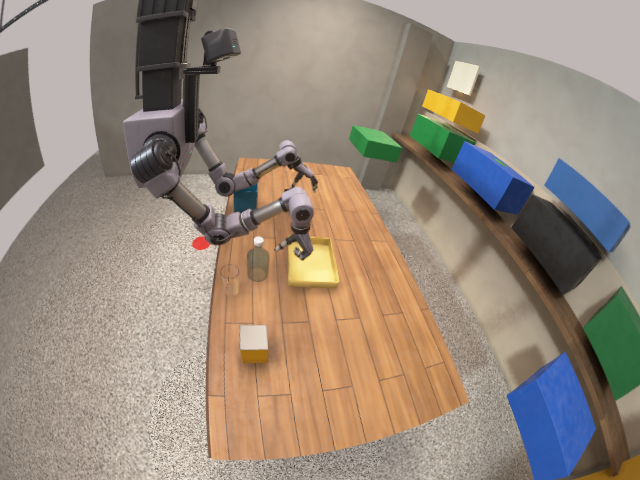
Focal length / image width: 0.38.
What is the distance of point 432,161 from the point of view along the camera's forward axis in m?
2.375

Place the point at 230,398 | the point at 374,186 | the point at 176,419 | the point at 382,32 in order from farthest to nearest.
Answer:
the point at 374,186, the point at 382,32, the point at 176,419, the point at 230,398

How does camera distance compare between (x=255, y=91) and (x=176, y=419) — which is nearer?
(x=176, y=419)

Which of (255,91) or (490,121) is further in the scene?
(255,91)

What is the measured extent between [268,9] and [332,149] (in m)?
2.049

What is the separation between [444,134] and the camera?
1.975m

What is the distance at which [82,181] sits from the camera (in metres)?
2.374

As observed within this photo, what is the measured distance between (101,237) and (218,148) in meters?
1.831

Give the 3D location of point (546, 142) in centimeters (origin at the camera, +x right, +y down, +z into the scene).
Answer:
(203.1, -87.4, 135.3)

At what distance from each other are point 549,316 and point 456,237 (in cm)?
138.9

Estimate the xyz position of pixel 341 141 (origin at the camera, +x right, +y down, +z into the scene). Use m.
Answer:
(0.293, -1.342, 3.094)

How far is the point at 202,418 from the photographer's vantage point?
1.052m

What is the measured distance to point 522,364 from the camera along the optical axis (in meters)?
1.406

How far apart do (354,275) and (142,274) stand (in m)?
1.803

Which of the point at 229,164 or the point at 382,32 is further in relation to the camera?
the point at 229,164

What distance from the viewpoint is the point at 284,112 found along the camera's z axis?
105.68 inches

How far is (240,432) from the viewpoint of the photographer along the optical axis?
49.9 centimetres

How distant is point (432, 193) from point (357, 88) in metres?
1.652

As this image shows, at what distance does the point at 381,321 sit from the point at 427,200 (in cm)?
252.0

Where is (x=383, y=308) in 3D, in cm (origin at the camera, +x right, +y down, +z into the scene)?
(26.1, 28.1, 94.1)

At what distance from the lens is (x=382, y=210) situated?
10.524 ft

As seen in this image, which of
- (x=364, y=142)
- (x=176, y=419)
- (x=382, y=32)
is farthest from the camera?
(x=382, y=32)

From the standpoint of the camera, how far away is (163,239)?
79.51 inches
